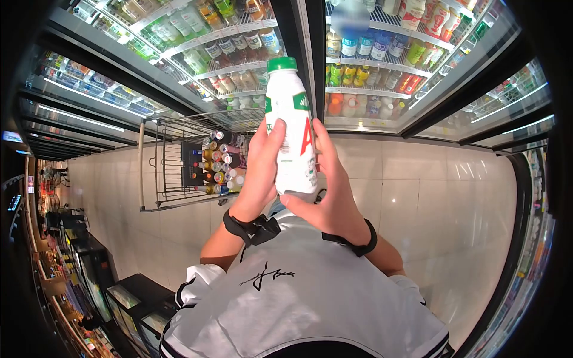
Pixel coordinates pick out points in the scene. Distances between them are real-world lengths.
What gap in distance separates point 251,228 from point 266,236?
0.102 ft

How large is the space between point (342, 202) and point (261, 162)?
0.118 metres

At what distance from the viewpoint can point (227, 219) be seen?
29.5 cm

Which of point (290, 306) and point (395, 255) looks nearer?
point (290, 306)

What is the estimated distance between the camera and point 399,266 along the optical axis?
304 millimetres

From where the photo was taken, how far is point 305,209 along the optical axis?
0.226 m

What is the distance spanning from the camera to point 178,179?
877mm

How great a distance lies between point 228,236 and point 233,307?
0.146 metres

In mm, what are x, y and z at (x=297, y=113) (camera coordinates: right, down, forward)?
(21, -74, 220)

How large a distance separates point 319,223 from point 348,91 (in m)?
0.935

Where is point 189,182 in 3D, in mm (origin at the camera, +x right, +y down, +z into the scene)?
(-511, 55, 930)

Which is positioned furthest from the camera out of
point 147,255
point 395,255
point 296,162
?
point 147,255

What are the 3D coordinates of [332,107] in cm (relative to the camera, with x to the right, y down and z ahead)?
(31.5, -40.2, 104.0)

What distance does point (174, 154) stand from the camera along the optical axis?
86.6 cm

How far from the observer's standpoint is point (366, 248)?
0.263 m

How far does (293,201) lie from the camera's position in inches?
9.11

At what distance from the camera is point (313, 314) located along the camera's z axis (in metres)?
0.160

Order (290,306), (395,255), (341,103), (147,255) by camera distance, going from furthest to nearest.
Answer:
(147,255) > (341,103) > (395,255) > (290,306)

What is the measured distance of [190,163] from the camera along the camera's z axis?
951mm

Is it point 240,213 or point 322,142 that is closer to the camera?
point 322,142

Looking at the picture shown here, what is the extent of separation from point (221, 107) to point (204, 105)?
0.181 metres

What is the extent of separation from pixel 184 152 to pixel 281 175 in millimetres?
867
